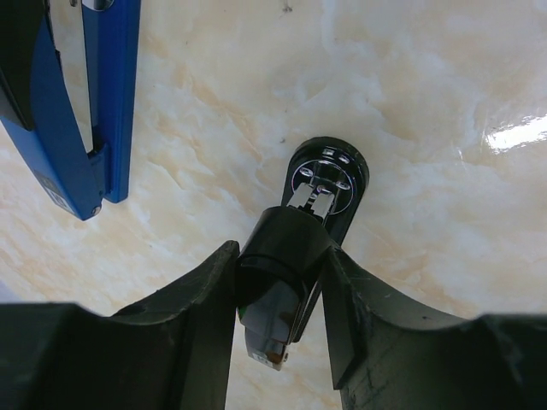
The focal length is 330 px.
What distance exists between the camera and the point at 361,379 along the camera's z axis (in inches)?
2.66

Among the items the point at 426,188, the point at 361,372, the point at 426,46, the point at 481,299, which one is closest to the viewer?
the point at 361,372

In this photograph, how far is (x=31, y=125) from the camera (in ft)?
0.44

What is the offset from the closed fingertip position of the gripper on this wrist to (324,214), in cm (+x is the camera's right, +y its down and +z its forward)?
(1.8, -1.5, -1.2)

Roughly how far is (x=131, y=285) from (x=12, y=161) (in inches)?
5.33

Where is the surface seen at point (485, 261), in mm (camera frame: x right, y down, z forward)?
(95, 26, 151)

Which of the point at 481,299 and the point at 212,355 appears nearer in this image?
the point at 212,355

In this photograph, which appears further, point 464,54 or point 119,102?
point 119,102

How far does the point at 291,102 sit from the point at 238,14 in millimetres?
40

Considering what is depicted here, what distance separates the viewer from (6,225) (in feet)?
1.06

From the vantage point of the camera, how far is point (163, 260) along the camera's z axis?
25.2 centimetres

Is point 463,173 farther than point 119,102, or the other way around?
point 119,102

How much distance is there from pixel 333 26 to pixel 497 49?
0.06 metres

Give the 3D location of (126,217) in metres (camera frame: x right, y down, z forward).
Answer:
(-0.109, 0.009, 0.239)

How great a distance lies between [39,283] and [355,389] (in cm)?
42.6

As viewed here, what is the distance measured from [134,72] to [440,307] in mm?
198

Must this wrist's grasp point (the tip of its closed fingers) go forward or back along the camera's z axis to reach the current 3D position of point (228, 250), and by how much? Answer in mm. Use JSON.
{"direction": "back", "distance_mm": 21}

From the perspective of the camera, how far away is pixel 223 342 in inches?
4.21

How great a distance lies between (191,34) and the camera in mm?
144

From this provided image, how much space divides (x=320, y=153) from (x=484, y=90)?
63 millimetres

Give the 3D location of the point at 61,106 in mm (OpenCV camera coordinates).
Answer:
(-92, -42, 140)

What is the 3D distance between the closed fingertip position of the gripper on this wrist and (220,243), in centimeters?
7.6

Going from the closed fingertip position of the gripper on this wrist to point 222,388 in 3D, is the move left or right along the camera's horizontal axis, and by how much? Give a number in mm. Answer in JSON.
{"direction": "left", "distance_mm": 19}

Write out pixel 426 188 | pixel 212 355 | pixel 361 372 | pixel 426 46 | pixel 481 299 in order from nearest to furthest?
pixel 361 372 < pixel 212 355 < pixel 426 46 < pixel 426 188 < pixel 481 299

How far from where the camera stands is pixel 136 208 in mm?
229

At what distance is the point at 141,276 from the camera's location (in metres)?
0.28

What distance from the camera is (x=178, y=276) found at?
257mm
